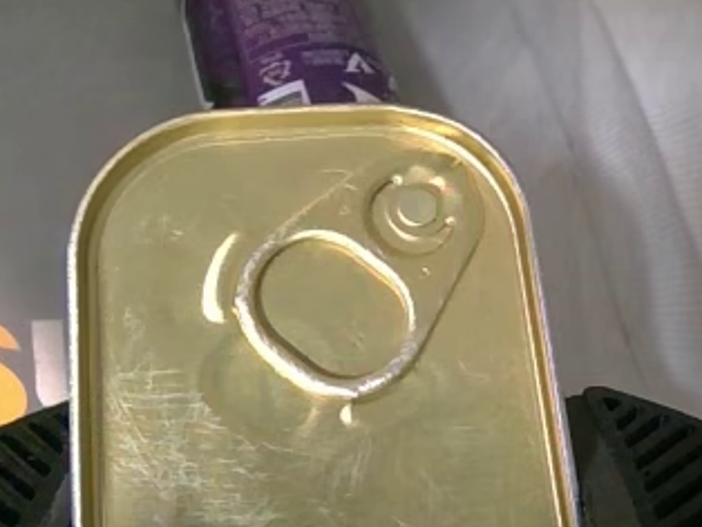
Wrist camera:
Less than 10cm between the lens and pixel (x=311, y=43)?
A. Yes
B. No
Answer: B. No
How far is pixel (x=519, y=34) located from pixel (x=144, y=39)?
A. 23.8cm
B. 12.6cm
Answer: B. 12.6cm
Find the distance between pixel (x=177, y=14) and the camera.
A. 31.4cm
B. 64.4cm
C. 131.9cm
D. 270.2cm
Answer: A. 31.4cm
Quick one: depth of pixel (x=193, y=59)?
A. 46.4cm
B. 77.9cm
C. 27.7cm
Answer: C. 27.7cm
